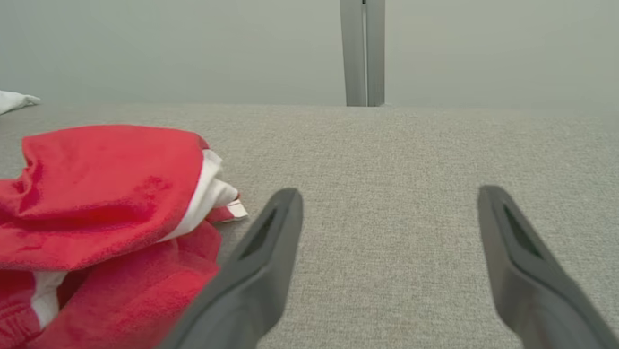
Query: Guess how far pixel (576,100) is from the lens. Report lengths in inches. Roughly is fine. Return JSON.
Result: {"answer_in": 27}
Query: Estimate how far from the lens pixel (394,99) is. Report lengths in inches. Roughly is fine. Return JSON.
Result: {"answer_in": 30}
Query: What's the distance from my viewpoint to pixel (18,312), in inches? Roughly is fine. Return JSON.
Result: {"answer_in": 7}
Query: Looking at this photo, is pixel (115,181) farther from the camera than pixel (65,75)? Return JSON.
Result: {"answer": false}
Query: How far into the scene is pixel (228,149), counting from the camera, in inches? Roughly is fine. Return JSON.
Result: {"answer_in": 16}
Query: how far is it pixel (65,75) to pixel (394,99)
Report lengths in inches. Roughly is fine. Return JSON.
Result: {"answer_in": 24}
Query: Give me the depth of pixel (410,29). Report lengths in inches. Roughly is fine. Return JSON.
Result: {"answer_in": 27}
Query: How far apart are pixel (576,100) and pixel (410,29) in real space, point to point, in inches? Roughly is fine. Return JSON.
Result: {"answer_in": 12}
